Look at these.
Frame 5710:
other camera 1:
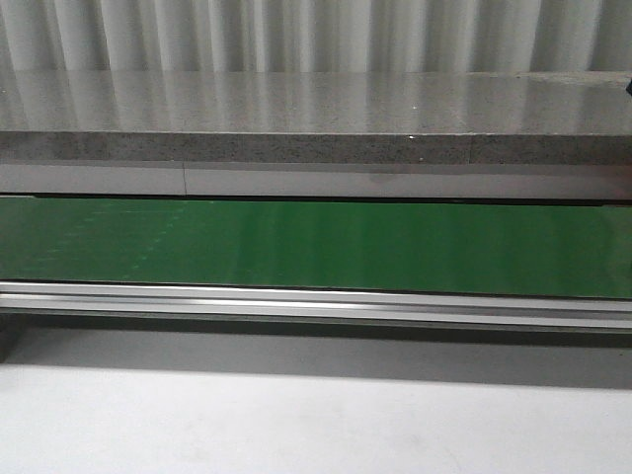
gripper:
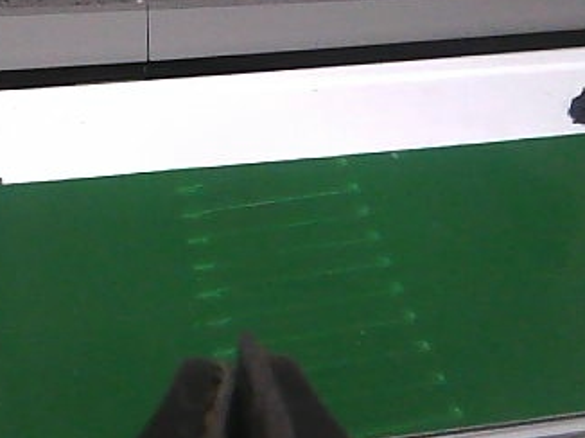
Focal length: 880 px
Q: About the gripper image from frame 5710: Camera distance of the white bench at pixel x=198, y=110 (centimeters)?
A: 53.8 cm
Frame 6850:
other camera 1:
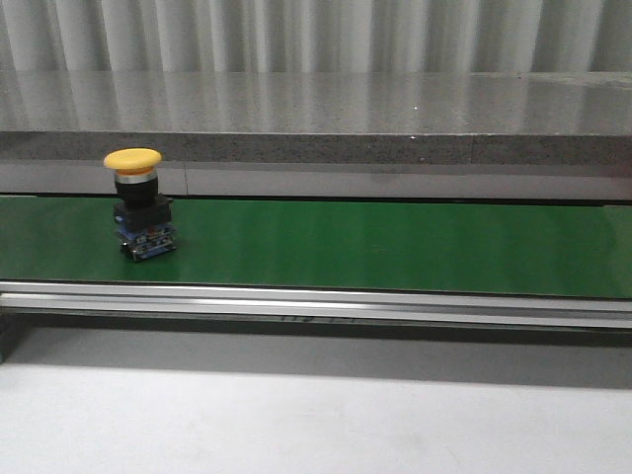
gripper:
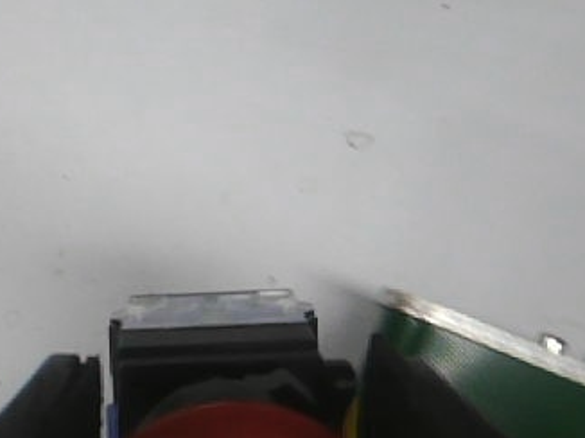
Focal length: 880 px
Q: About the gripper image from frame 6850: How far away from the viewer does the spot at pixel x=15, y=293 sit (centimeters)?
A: 27.8 cm
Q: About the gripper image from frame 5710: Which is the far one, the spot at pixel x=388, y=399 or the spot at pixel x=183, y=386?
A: the spot at pixel x=388, y=399
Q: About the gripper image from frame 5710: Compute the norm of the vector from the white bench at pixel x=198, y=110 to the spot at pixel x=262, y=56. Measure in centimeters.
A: 6.6 cm
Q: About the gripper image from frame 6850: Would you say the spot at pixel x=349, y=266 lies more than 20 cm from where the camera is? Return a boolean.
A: true
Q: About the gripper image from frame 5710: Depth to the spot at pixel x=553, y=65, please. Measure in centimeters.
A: 60.6 cm
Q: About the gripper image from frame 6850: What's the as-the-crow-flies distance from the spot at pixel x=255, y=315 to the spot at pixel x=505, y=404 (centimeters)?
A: 6.6 cm
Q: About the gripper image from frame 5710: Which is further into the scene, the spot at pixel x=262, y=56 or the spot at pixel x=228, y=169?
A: the spot at pixel x=262, y=56
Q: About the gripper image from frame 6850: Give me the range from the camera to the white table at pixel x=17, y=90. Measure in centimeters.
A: 28.4 cm
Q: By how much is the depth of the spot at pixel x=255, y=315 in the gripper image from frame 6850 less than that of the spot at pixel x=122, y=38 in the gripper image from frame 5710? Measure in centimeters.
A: 31.7 cm
